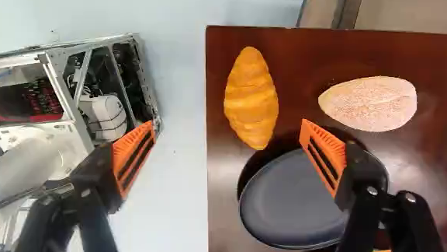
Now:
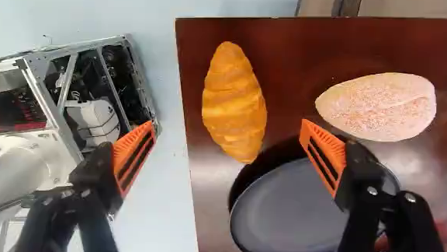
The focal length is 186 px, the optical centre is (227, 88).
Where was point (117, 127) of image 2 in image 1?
[125, 122]
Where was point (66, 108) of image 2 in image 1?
[80, 102]
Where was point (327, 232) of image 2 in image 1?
[323, 216]
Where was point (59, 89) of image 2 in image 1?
[75, 83]
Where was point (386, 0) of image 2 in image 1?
[381, 11]
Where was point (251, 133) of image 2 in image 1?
[265, 123]
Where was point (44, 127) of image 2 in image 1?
[60, 119]
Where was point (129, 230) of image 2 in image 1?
[127, 226]
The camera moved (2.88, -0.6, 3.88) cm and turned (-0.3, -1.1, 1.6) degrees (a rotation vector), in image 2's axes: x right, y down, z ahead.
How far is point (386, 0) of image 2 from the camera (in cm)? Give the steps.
In image 1: (381, 11)
Lens distortion: small
With the camera's turn undone = (381, 11) rotated by (0.3, 1.1, -1.6) degrees = (385, 4)
Parallax in y = 4 - 0 = 4 px, too small to triangulate
Estimated depth ≈ 42.3 cm
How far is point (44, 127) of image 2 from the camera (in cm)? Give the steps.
In image 1: (60, 119)
Lens distortion: too large to triangulate
Estimated depth ≈ 45.9 cm
